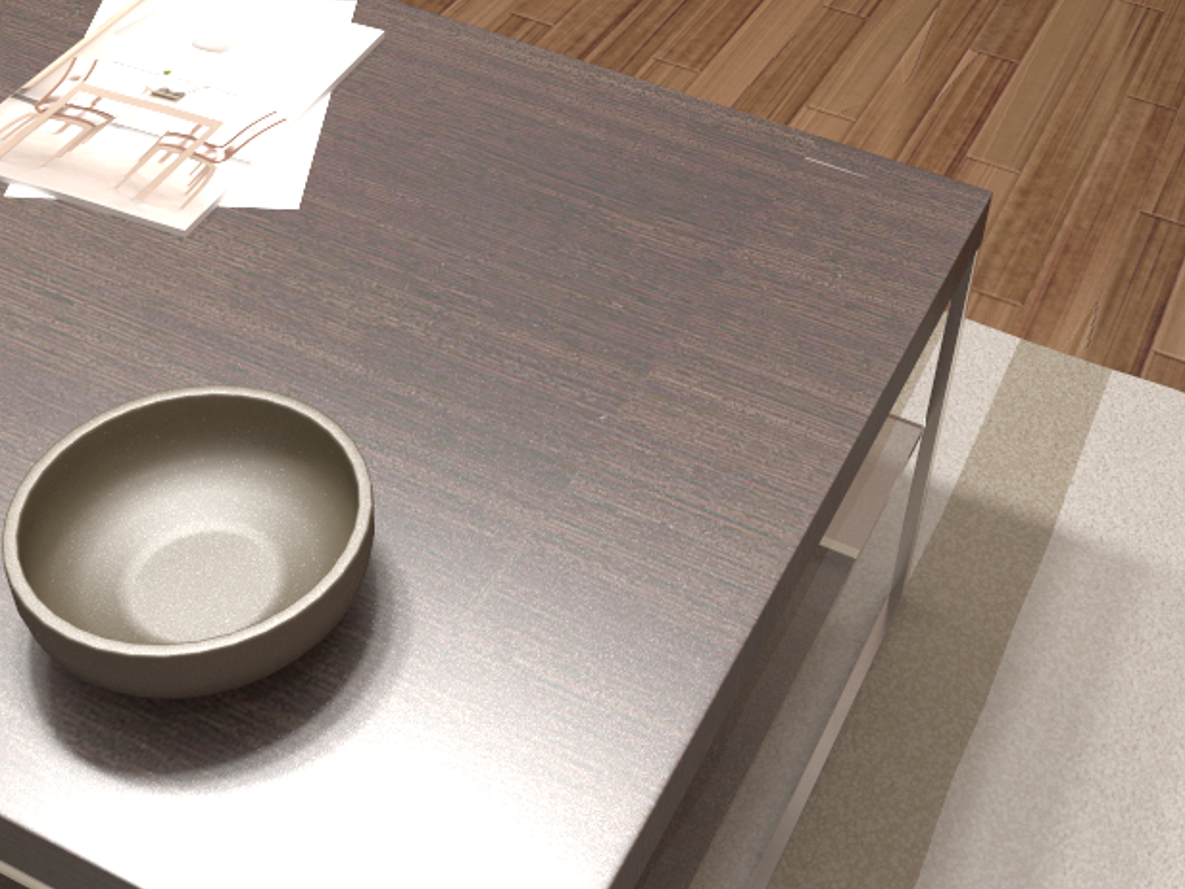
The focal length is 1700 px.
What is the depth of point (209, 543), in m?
1.030
